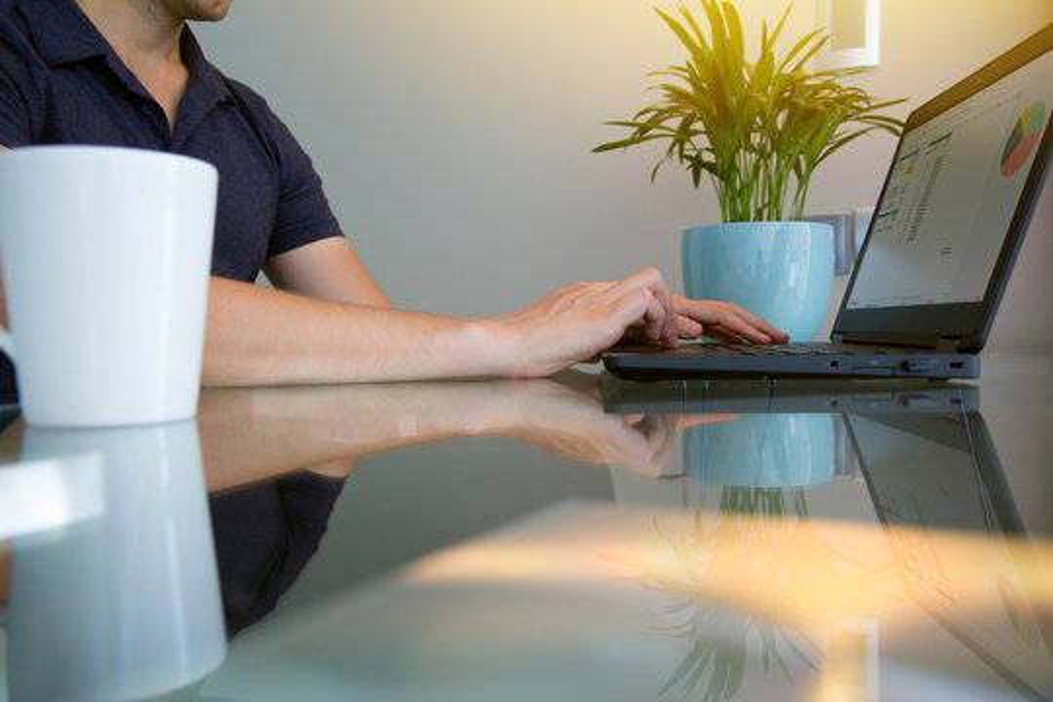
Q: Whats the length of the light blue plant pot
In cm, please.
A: roughly 12.8 centimetres
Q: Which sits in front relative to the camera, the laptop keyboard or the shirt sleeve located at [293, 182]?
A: the laptop keyboard
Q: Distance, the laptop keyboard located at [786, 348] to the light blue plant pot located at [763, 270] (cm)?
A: roughly 25.0 centimetres
